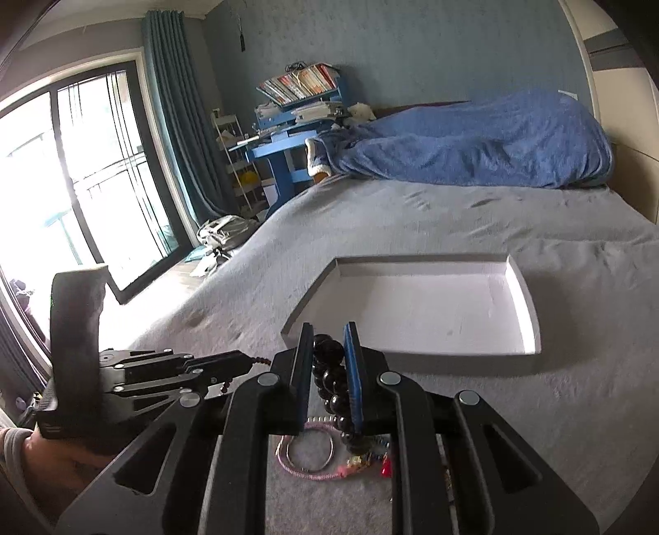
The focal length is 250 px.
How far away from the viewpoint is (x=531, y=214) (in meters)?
0.469

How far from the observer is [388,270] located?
402 mm

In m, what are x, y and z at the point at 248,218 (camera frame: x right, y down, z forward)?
(-0.691, -0.459, 2.138)

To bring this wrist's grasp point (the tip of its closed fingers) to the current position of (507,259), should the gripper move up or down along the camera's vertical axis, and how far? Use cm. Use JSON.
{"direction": "up", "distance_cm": 5.3}

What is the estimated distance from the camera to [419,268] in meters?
0.378

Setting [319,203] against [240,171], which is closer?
[319,203]

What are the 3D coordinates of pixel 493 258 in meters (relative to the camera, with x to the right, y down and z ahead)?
(0.250, -0.017, 0.320)

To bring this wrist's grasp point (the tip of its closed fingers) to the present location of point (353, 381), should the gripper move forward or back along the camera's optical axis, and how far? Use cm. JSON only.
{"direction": "back", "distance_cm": 4.7}

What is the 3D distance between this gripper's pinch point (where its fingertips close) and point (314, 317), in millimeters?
233

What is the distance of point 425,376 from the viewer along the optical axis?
0.762 feet

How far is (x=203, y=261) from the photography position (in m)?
1.610

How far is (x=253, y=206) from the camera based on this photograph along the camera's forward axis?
2.219 metres

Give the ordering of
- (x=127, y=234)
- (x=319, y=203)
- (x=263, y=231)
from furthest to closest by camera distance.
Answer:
(x=127, y=234), (x=319, y=203), (x=263, y=231)

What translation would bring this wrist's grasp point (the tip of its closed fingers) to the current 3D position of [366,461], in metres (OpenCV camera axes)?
(0.033, 0.126, 0.039)

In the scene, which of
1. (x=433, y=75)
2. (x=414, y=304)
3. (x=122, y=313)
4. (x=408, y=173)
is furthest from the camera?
(x=122, y=313)

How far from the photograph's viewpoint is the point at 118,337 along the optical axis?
113.7 centimetres

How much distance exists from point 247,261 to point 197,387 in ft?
1.508

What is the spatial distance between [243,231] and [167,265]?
833mm

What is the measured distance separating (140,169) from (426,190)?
81.73 inches

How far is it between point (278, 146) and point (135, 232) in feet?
4.399

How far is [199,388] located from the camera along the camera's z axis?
141 mm

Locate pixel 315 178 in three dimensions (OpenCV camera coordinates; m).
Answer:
(-0.051, -0.440, 1.161)

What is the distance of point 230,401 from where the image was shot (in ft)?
0.225

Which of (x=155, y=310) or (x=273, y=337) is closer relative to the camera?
(x=273, y=337)

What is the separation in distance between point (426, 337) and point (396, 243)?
268 mm

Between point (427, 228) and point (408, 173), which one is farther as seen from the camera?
point (408, 173)

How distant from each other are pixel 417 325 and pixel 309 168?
3.314 feet
